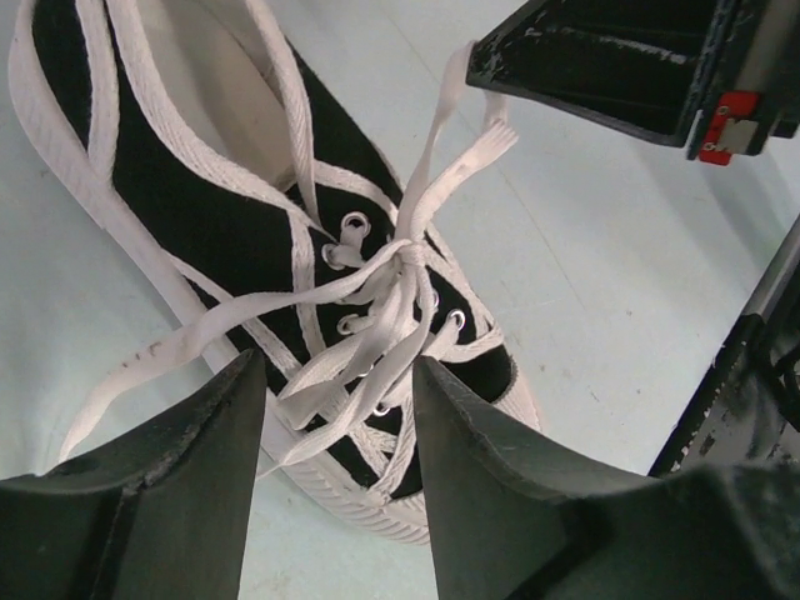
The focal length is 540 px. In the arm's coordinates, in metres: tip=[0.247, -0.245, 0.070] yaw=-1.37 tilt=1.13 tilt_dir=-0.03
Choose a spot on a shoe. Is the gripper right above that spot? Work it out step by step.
Shoe: at (274, 269)
Going straight down, the gripper lands at: (315, 368)
Error right in the image ≈ -0.017 m
Error up in the image ≈ 0.026 m
Image right, in the arm's axes = (cos(yaw), sin(yaw)) = (cos(-1.37), sin(-1.37)) = (0.199, -0.980)
Image up, in the arm's axes = (-sin(yaw), cos(yaw)) = (0.980, 0.199)
Move = error right × image right + error up × image up = -0.017 × (0.199, -0.980) + 0.026 × (0.980, 0.199) = (0.022, 0.022) m
Goal = tip + move = (0.247, -0.245) + (0.022, 0.022) = (0.269, -0.223) m
Length of the move = √(0.022² + 0.022²) = 0.031 m
Lined up (within 0.02 m)? 0.031 ≥ 0.02, so no
